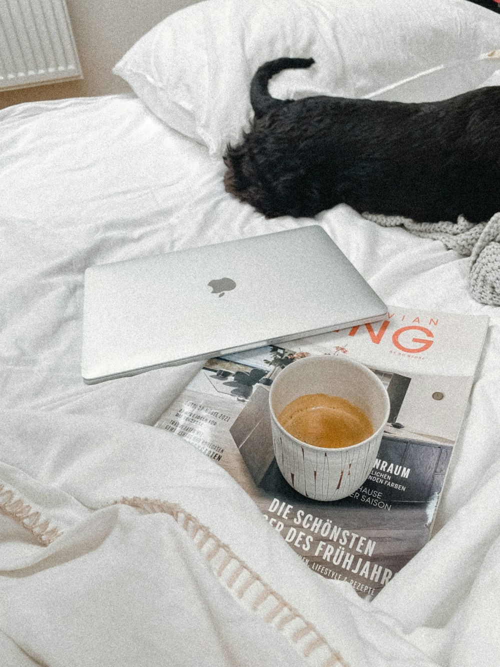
1. Camera distance of the white ceramic cup at (324, 461) (centimeters)? Round it.
51 centimetres
2. Camera distance of the spot at (149, 184) (centimeters)? Round it.
97 centimetres
3. Camera distance of the silver laptop at (220, 302) (centimeters)? Round it.
71 centimetres
4. Camera distance of the magazine at (403, 454) (centimeters)? Round it.
59 centimetres
5. Camera distance of the spot at (294, 570) (centimeters)? Round it.
45 centimetres
6. Camera distance of the spot at (85, 469) (centimeters)? Round it.
52 centimetres
